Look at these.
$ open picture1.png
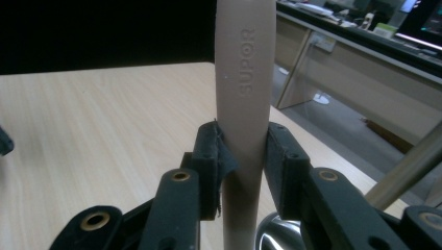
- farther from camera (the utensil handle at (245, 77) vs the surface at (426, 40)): The surface at (426, 40).
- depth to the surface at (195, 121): 46cm.
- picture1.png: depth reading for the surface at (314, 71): 154cm.
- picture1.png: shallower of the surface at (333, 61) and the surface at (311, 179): The surface at (311, 179).
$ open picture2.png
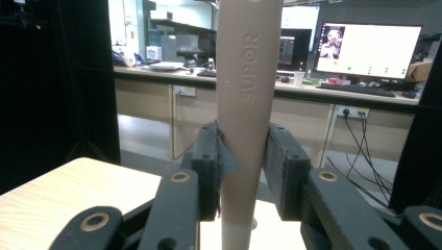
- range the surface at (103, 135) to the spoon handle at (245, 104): 161cm.
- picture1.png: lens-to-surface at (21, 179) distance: 28cm.
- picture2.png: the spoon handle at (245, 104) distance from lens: 9cm.
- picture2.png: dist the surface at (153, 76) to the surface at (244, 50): 133cm.
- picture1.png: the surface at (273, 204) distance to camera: 34cm.
